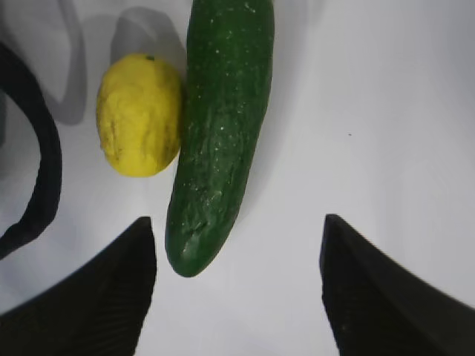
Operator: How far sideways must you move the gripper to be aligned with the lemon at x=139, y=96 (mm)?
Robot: Something like 47 mm to the left.
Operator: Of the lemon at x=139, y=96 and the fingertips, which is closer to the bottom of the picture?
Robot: The fingertips are closer to the bottom edge than the lemon at x=139, y=96.
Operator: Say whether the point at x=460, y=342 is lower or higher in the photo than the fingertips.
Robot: In the photo, the point at x=460, y=342 appears lower than the fingertips.
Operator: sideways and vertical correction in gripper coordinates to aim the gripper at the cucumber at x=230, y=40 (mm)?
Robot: The gripper should go 1 mm to the left and 56 mm up.
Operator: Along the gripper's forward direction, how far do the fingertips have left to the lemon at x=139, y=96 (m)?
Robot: Approx. 0.082 m.
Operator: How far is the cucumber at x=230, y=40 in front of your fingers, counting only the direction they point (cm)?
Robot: 7.1 cm from the fingertips.
